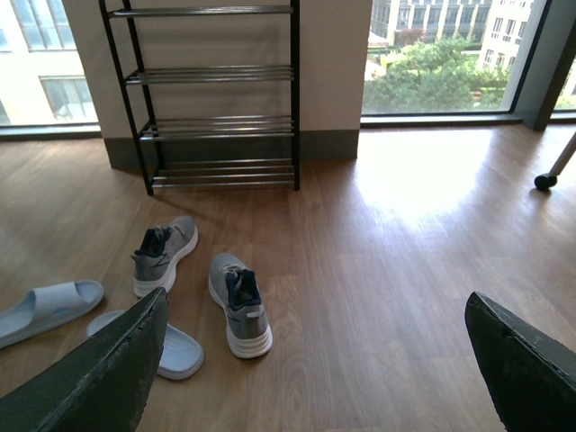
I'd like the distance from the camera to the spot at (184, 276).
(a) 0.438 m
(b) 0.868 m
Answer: b
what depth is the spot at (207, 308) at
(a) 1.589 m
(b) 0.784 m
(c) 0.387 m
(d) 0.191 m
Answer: b
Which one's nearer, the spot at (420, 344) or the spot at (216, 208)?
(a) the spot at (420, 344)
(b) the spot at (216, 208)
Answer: a
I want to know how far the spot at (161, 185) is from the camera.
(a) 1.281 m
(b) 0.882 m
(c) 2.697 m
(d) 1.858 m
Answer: a
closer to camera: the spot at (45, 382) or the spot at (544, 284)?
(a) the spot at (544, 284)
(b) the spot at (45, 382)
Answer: b
